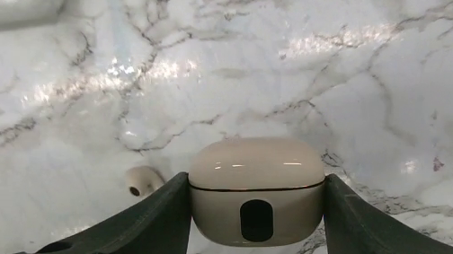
width across the cream-beige charging case: 1.9 inches
farther from camera (the cream-beige charging case vs the cream earbud at pixel (144, 179)): the cream earbud
